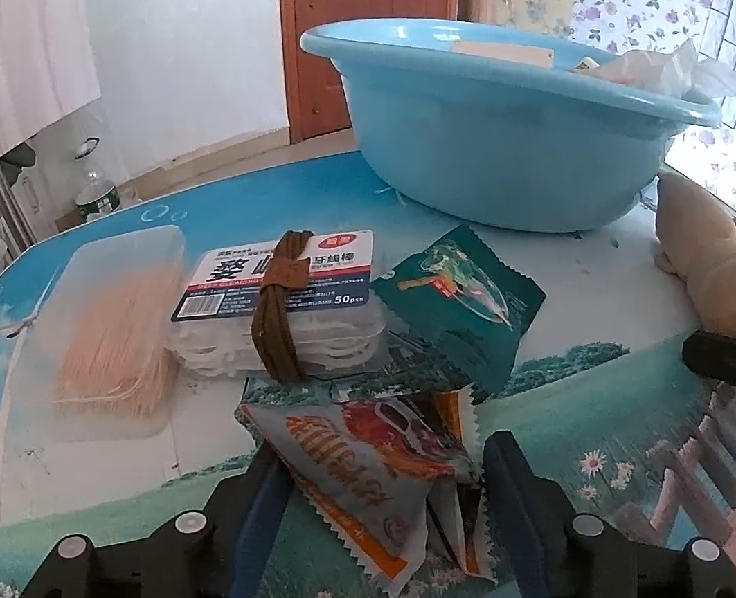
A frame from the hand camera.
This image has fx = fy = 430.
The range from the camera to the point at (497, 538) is 10.0 centimeters.
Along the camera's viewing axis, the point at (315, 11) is 136.6 centimeters out.
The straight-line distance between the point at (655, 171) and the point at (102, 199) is 145.5 centimeters.
